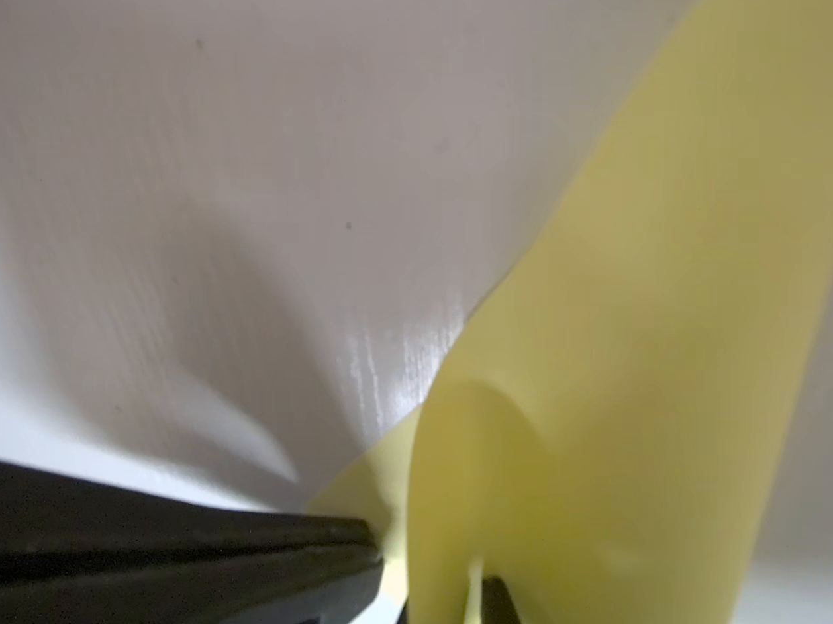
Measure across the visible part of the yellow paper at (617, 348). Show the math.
Physical size ≈ 4.9 cm
Edges: (479, 308), (794, 401)
Size in pixels = √((794 - 479)² + (401 - 308)²) = 328 px
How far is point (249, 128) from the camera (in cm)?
7.0
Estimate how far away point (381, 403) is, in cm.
8.7
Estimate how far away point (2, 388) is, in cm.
11.9
